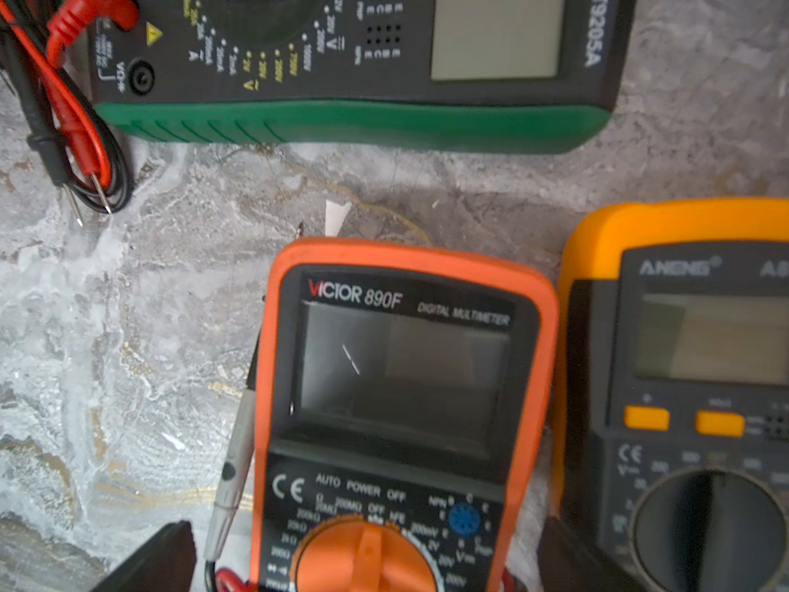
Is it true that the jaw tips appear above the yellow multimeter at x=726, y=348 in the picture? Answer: No.
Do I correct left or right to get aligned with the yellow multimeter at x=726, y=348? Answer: That's right.
